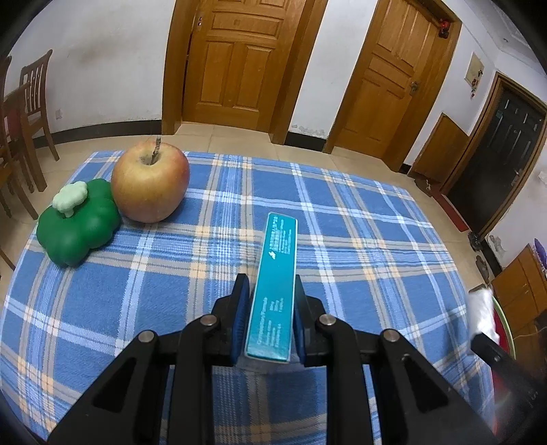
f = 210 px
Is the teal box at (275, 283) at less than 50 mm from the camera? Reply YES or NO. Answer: NO
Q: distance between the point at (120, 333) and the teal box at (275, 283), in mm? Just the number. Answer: 109
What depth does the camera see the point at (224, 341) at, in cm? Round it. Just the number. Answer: 7
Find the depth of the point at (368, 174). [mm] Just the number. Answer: 1679
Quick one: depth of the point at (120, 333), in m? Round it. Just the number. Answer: 0.10
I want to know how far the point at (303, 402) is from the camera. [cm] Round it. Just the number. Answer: 10
